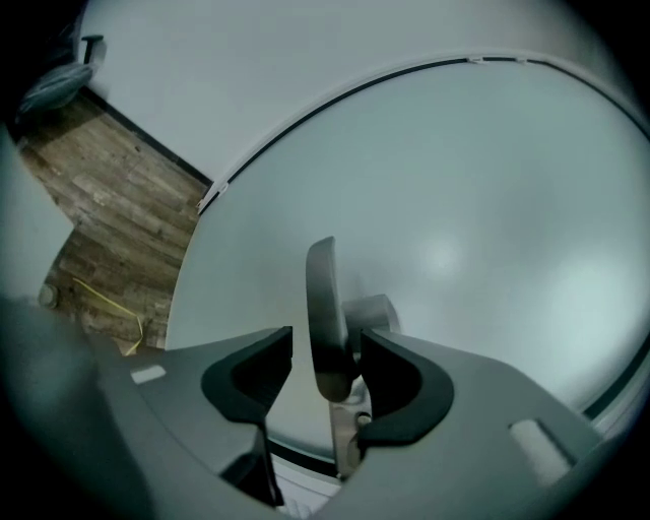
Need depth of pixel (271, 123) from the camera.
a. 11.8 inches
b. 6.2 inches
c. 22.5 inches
c
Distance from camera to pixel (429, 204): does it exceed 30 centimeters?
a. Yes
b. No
b
